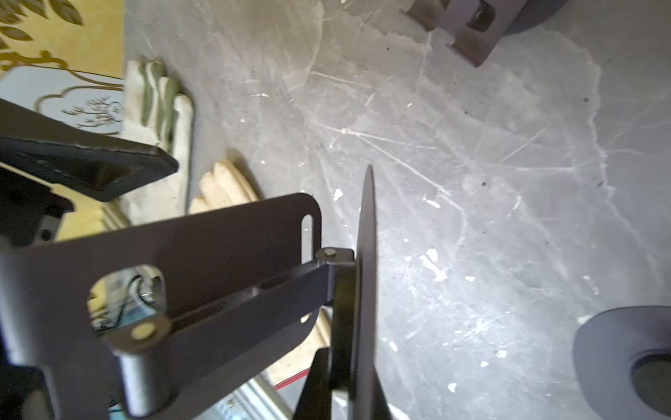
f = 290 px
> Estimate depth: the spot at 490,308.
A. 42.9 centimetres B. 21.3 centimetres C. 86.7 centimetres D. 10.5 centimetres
B
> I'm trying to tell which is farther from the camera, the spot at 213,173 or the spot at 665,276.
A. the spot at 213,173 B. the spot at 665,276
A
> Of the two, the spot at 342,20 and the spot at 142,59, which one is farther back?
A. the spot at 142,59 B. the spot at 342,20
A
